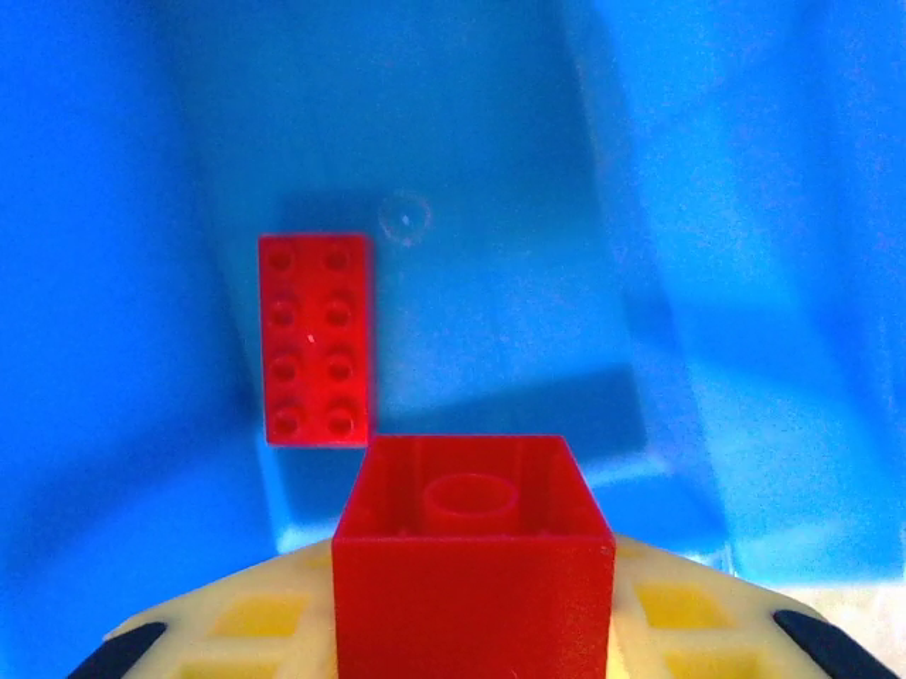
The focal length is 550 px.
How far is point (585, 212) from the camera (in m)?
0.179
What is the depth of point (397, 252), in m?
0.180
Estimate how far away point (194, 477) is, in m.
0.140
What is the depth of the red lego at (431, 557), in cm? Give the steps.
Physical size ≈ 3.0 cm
Edges: (333, 557), (613, 557)
Apparent size = 613 - 333 = 280 px
Depth = focal length * physical size / apparent size = 550 * 3.0 / 280 = 5.9 cm
